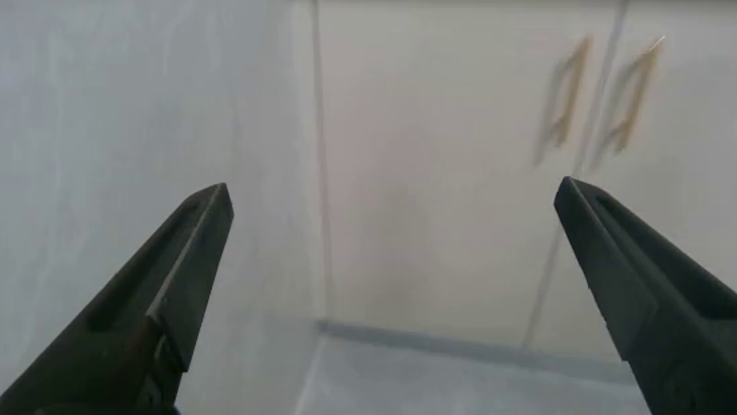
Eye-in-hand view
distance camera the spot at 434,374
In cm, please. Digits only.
95.7
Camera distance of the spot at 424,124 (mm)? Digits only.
698
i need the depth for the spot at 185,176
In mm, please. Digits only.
446
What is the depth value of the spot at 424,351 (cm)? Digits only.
99.4
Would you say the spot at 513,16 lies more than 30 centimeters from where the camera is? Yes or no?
yes
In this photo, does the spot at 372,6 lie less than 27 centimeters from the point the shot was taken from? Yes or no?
no
